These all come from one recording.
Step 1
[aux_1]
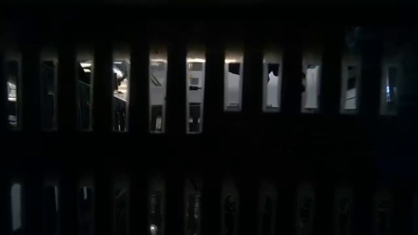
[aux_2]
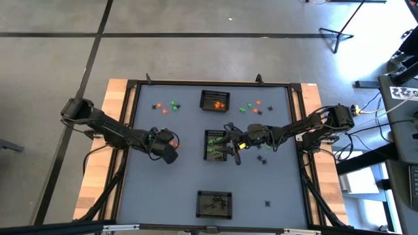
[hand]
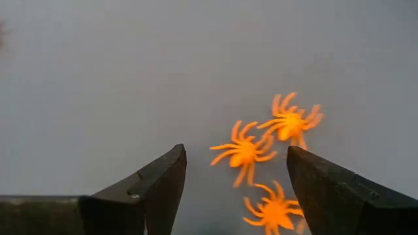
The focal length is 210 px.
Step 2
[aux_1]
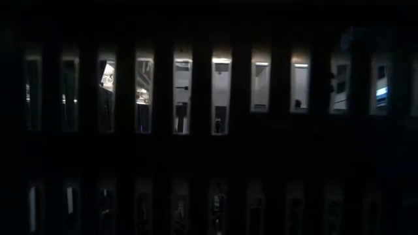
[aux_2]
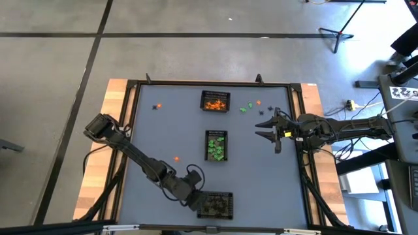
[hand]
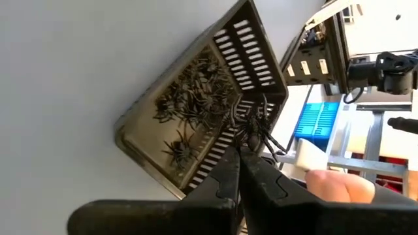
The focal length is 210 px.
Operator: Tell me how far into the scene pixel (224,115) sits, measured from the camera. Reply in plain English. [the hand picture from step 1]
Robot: The camera sees pixel (224,115) at a depth of 130 mm.
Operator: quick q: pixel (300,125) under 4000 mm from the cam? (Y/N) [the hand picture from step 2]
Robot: Y
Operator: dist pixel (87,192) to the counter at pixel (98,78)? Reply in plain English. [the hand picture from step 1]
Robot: A straight line from pixel (87,192) to the counter at pixel (98,78) would be 72 mm long.
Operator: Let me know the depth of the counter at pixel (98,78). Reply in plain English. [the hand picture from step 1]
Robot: Seen from the camera, the counter at pixel (98,78) lies at a depth of 138 mm.
